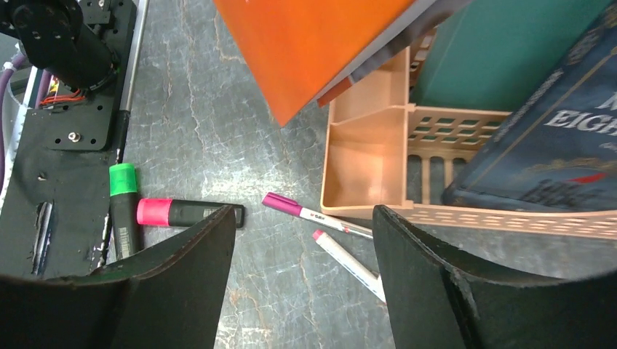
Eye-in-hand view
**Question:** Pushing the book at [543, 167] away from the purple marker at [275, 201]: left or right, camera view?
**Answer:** right

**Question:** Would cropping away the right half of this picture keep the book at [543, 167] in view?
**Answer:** no

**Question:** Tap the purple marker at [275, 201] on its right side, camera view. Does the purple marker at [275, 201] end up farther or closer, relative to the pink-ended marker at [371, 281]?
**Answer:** farther

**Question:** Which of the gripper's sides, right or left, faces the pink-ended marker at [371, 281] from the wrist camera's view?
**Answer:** right

